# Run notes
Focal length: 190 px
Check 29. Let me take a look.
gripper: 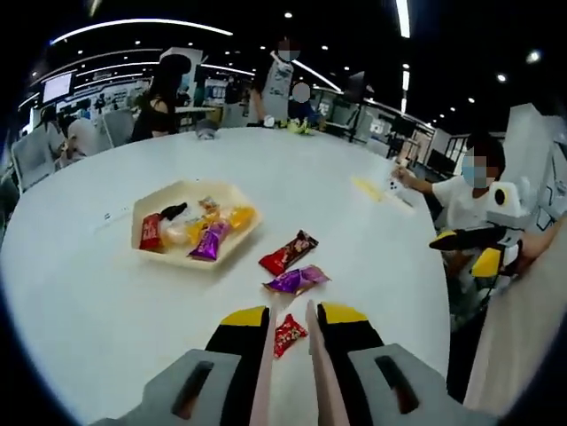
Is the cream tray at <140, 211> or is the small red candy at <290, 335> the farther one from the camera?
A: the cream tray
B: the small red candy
A
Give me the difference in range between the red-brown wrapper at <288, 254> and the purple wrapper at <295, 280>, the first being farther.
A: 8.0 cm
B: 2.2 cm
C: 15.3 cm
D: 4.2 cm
D
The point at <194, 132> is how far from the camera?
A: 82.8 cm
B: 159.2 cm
A
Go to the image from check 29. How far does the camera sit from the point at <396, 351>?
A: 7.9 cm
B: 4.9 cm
B
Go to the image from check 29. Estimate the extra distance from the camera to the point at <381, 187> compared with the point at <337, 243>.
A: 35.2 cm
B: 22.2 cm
A
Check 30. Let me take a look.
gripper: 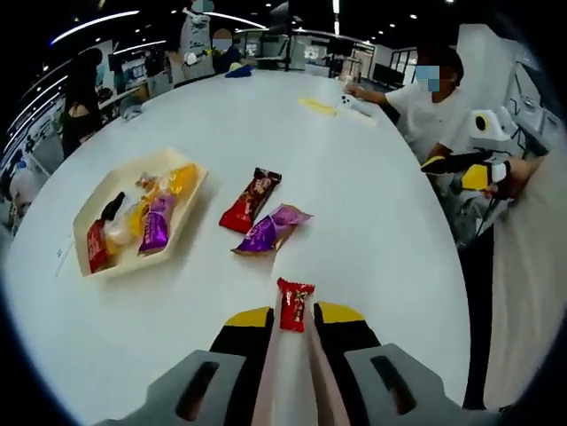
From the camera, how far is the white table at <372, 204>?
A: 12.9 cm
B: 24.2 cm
B
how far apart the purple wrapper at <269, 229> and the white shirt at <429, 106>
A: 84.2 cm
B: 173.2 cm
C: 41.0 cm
A
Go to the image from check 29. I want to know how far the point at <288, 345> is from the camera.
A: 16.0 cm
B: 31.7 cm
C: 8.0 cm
A
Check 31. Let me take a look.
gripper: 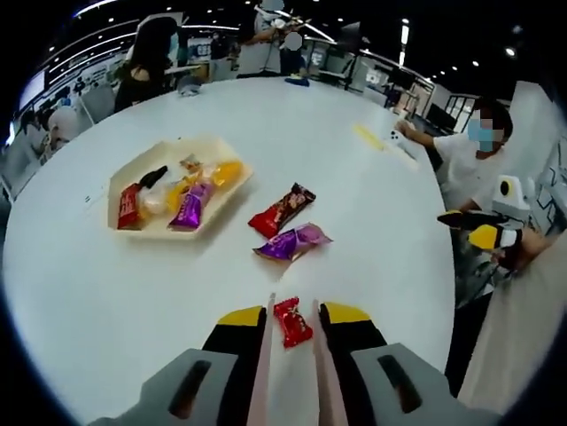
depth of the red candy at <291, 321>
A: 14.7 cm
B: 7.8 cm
A
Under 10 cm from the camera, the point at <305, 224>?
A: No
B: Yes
A
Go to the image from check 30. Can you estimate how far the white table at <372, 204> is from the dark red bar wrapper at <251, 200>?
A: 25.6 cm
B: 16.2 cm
B
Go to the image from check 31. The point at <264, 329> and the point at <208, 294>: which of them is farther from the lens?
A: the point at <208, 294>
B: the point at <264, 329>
A
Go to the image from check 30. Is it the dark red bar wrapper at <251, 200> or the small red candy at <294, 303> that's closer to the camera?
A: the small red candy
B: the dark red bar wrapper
A
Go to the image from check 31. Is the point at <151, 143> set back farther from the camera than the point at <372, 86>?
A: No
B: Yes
A
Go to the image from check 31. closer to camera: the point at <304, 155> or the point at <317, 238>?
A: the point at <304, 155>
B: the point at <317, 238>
B
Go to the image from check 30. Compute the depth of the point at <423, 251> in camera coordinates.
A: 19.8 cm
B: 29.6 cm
A
